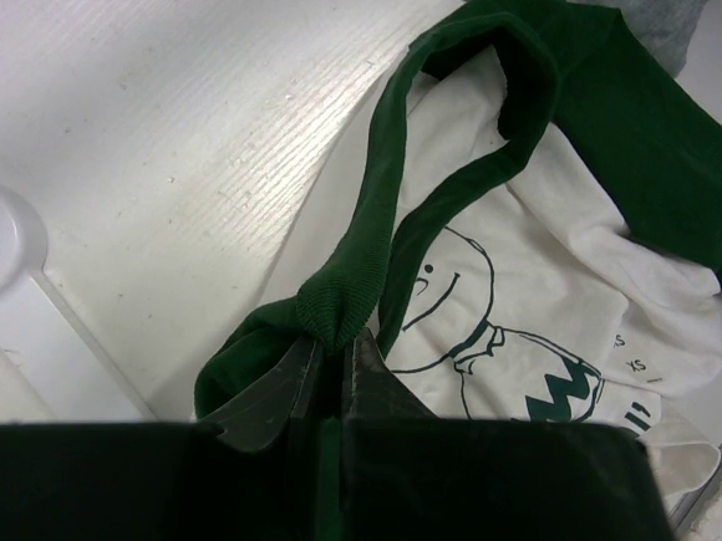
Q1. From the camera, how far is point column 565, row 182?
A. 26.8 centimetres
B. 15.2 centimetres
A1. A

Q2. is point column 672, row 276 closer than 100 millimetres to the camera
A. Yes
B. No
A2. B

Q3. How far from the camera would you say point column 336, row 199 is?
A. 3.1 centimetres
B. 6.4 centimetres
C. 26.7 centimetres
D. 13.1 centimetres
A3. C

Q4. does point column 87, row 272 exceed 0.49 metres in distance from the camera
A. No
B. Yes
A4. A

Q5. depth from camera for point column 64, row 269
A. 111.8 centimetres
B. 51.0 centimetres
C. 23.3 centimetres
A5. C

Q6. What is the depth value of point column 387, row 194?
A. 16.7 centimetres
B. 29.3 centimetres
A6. A

